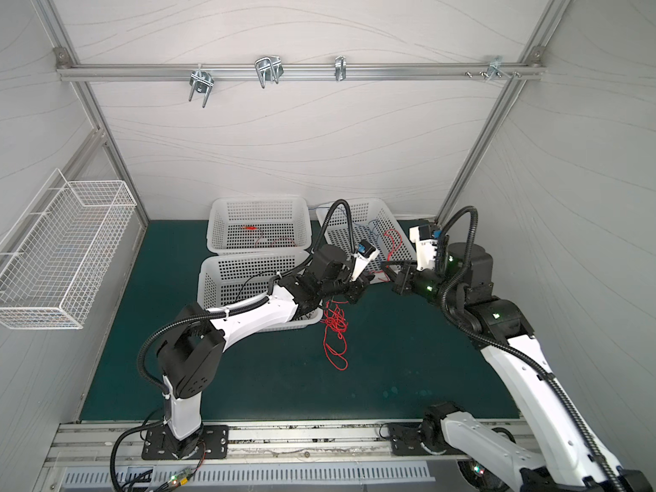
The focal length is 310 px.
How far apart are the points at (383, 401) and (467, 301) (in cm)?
44.3
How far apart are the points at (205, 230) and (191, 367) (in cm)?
66.3
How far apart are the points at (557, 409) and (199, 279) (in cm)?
82.6
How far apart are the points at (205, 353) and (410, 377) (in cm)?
66.1
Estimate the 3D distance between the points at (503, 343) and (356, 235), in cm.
76.0
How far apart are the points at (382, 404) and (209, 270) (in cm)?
62.7
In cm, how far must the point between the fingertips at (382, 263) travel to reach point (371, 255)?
3.7
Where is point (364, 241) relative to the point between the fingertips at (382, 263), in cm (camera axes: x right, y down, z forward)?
-4.9, -4.8, -2.1
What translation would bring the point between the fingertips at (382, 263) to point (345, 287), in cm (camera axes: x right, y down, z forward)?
-8.6, 5.5, -0.4
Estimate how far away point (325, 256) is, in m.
0.632
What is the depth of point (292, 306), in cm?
59.5
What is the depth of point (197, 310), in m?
0.495
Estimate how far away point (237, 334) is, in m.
0.505
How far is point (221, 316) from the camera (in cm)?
49.5
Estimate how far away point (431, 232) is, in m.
0.611
